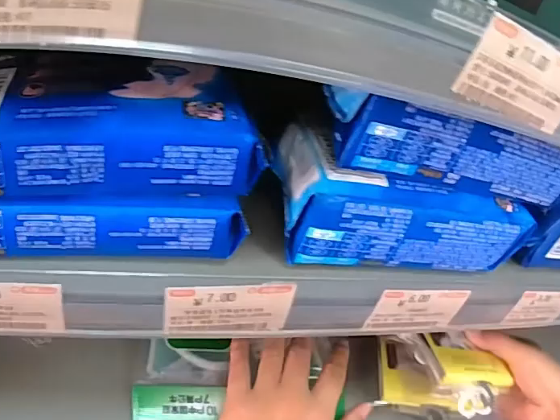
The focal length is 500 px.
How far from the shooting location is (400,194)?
225 millimetres

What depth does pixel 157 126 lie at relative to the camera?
17.2cm

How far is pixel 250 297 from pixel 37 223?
9.3 cm

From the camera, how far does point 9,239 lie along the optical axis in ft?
0.58

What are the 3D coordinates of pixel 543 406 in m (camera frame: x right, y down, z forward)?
(0.213, 0.153, 0.335)

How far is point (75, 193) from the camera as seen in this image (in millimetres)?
176

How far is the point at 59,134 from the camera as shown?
0.529ft

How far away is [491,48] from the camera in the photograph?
0.466ft

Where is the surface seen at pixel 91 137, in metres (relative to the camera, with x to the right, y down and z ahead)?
(-0.066, -0.027, 0.165)

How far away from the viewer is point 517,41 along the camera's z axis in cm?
14.2

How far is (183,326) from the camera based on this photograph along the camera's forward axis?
0.681 ft

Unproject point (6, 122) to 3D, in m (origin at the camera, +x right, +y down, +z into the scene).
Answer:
(-0.097, -0.034, 0.156)

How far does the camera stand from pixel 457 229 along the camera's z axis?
236 millimetres
